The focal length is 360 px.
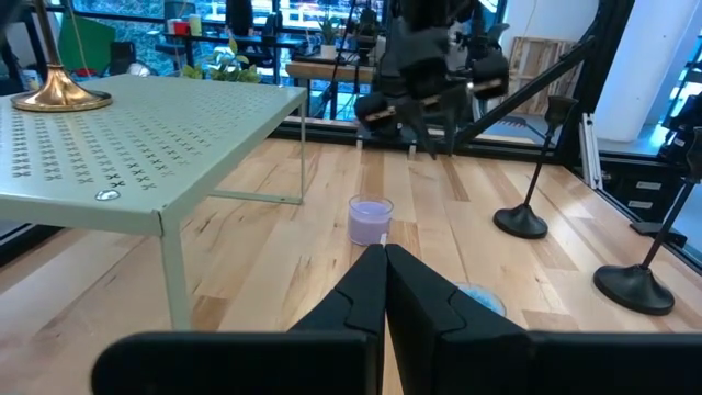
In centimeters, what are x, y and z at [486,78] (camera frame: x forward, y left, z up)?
(42.5, -16.0, 14.7)

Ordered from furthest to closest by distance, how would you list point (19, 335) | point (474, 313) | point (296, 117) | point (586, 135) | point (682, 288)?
1. point (296, 117)
2. point (586, 135)
3. point (682, 288)
4. point (19, 335)
5. point (474, 313)

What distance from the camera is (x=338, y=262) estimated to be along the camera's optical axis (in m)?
0.397

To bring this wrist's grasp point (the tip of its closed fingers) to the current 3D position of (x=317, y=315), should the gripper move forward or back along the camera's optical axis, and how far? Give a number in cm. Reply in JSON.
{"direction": "back", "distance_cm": 4.5}

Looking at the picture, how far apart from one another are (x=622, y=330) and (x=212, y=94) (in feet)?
1.556

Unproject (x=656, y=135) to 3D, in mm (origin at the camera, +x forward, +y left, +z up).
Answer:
(3697, -3190, 687)

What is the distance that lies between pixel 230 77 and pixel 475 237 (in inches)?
21.19

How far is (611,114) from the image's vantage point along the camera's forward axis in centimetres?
367.0

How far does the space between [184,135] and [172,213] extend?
0.111 meters

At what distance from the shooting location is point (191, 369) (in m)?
0.036

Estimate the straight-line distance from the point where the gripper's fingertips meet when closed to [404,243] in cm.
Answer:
33.7

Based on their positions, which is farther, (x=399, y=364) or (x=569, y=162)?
(x=569, y=162)

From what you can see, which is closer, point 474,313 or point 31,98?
point 474,313

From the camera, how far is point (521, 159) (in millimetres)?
754

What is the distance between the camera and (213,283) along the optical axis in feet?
1.151

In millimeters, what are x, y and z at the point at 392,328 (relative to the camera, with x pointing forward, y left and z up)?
(92, -10, -33)

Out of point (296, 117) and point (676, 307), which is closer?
point (676, 307)

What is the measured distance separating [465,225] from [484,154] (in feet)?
1.065

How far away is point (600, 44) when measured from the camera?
2.116 feet

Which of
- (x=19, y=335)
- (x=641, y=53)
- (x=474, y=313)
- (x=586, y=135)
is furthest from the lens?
(x=641, y=53)

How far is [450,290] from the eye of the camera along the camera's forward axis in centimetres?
7.4

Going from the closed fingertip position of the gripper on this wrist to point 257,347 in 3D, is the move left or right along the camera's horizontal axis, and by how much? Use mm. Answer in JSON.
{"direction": "left", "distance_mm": 20}

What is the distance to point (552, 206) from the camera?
1.855 feet

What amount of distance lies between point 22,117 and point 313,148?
0.501 m

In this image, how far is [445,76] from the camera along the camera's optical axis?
1.392ft

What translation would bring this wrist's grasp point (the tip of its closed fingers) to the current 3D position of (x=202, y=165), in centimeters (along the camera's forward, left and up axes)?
(9.8, 9.8, 4.0)

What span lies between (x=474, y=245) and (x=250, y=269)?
0.894 feet
